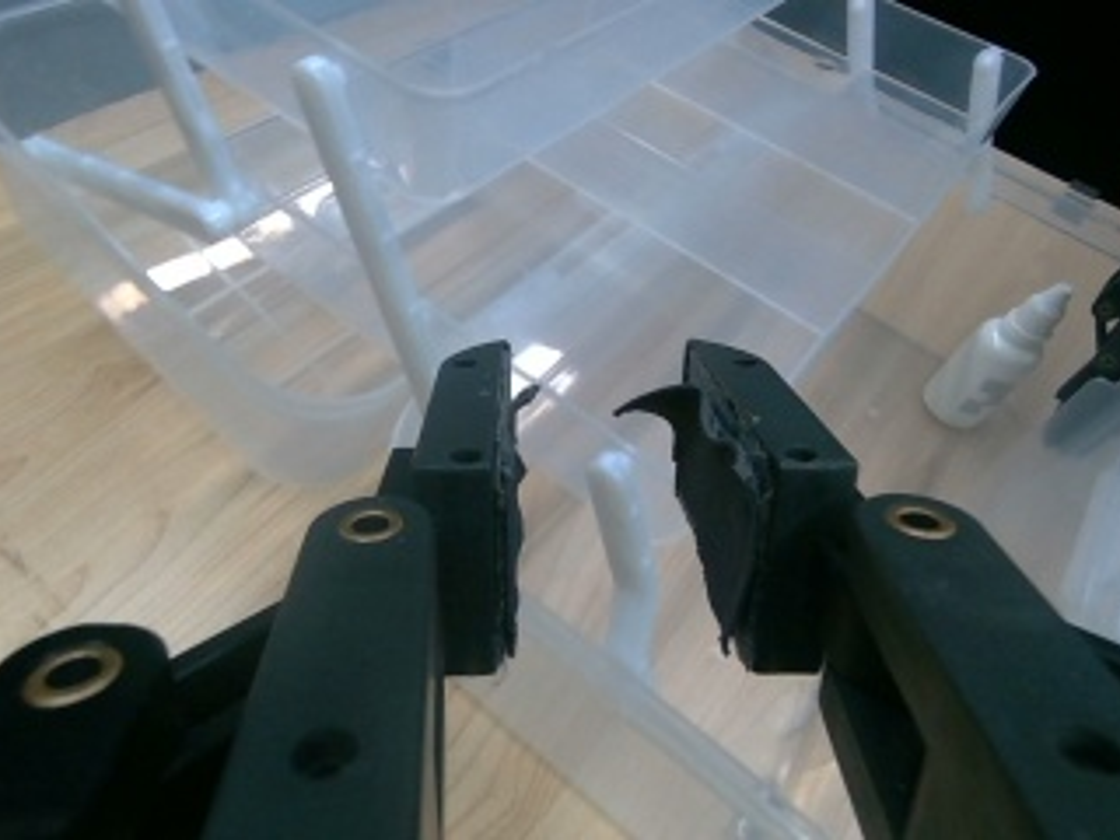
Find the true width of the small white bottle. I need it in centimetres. About 3 cm
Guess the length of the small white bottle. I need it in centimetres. About 9 cm
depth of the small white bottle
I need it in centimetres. About 34 cm
